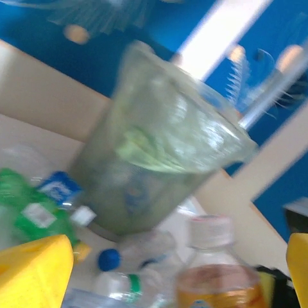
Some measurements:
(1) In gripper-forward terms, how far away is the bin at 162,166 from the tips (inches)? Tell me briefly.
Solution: The bin at 162,166: 10.1 inches.
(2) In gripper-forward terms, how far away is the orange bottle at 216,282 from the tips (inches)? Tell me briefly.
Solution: The orange bottle at 216,282: 1.4 inches.
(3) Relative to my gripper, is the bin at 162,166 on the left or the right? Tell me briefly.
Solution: Easy: left.
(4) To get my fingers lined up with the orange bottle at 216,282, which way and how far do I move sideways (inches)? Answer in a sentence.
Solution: That's 0.9 inches to the right.
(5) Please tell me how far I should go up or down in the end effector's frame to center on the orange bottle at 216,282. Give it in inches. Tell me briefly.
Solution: Just 2.6 inches down.
